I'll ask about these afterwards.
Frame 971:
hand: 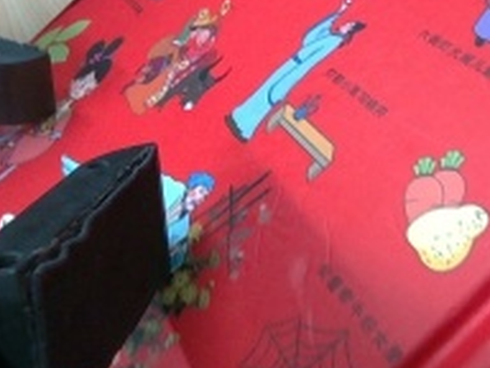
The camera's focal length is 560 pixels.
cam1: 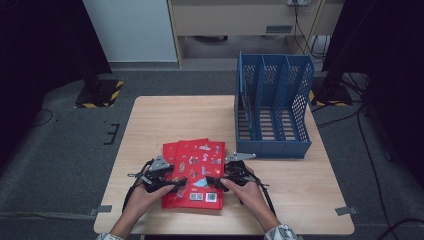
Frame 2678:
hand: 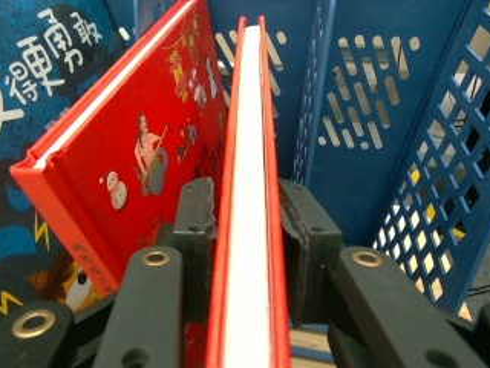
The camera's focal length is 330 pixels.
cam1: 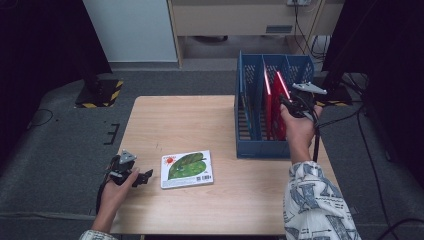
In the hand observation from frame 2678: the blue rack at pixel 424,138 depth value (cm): 23.6
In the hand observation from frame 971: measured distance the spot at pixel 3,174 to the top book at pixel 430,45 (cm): 11.0
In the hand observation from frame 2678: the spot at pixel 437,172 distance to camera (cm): 21.5
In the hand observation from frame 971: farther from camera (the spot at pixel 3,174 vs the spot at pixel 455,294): spot at pixel 3,174
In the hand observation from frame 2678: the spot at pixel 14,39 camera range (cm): 15.2
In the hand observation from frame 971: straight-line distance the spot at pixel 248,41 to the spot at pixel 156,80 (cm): 2.6
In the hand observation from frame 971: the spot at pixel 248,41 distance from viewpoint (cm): 12.3
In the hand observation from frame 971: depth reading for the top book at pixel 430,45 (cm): 8.5
